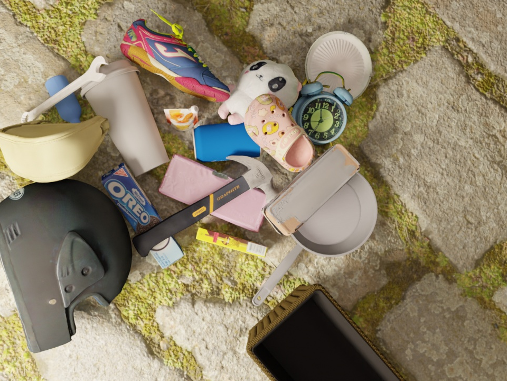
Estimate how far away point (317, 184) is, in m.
0.95
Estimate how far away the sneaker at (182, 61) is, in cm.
97.5
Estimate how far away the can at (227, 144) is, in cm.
102.9
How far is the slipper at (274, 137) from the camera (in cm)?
96.3
